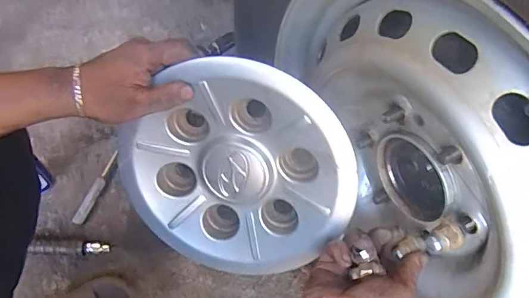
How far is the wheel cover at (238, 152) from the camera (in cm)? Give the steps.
Edge pixels: (118, 164), (358, 166)
Real size parallel to the image plane ≈ 25.9 cm
Apparent size = √((358 - 118)² + (166 - 164)²) = 240 px
Focal length ≈ 450 px
Distance = focal length × real size / apparent size = 450 × 25.9 / 240 = 48.6 cm
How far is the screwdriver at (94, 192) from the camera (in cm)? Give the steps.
Edge pixels: (117, 152), (75, 224)
Real size parallel to the image plane ≈ 16.2 cm
Apparent size = √((117 - 75)² + (224 - 152)²) = 83 px
Distance = focal length × real size / apparent size = 450 × 16.2 / 83 = 87.8 cm
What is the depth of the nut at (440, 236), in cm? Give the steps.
Edge pixels: (424, 243), (463, 231)
Real size parallel to the image plane ≈ 3.6 cm
Apparent size = √((463 - 424)² + (243 - 231)²) = 41 px
Distance = focal length × real size / apparent size = 450 × 3.6 / 41 = 39.5 cm
